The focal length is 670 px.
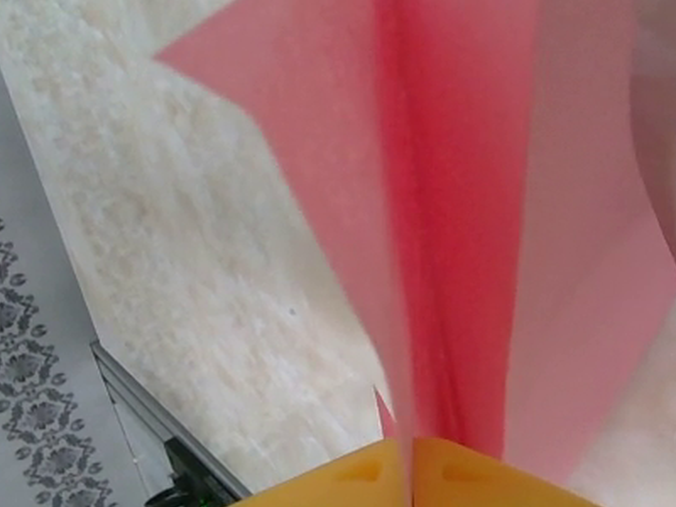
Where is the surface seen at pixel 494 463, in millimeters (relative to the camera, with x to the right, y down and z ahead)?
(19, 26, 80)

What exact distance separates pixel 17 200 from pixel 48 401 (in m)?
0.213

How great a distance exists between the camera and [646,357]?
142 mm

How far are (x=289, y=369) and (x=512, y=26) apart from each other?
22.8 cm

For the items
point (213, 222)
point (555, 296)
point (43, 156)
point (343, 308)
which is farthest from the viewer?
point (43, 156)

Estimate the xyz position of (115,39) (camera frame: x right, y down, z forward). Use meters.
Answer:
(-0.109, -0.105, 0.335)

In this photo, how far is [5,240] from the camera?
26.21 inches

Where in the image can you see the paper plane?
[462,179]

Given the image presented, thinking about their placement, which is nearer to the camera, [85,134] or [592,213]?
[592,213]

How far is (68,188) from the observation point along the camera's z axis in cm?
54.0

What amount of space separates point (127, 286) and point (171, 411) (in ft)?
0.369

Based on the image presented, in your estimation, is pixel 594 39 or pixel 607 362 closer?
pixel 594 39

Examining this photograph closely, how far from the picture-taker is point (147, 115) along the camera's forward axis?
13.33 inches

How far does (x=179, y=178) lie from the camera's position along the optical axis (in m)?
0.334

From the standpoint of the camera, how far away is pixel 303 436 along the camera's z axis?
0.334 metres

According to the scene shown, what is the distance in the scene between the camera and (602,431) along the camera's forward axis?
0.162m

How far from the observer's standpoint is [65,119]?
0.470m

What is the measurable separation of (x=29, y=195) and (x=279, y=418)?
431 mm
